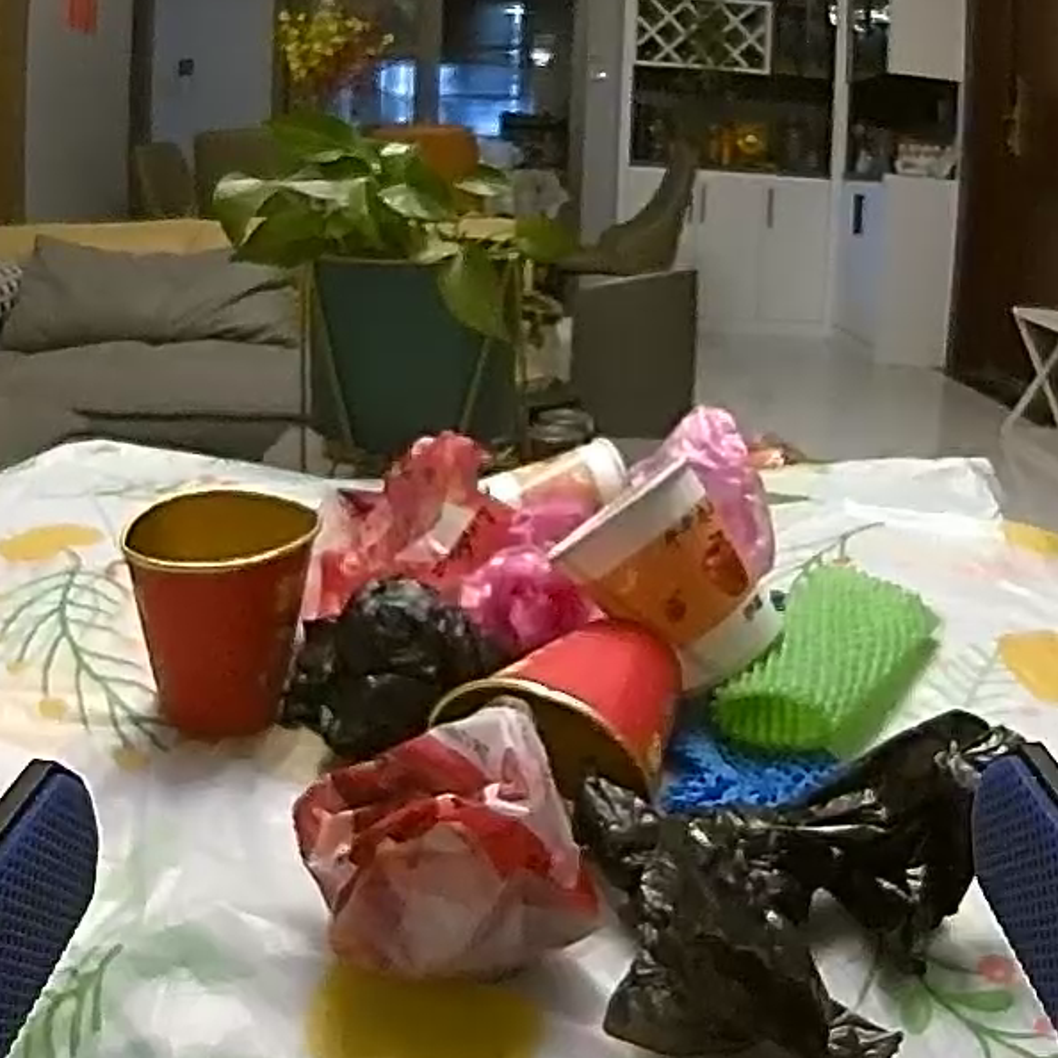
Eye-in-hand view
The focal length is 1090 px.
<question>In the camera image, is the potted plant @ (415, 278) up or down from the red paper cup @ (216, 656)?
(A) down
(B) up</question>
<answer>B</answer>
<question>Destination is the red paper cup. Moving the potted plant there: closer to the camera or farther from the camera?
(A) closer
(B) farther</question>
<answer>A</answer>
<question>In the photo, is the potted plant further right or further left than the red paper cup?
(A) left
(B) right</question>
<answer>B</answer>
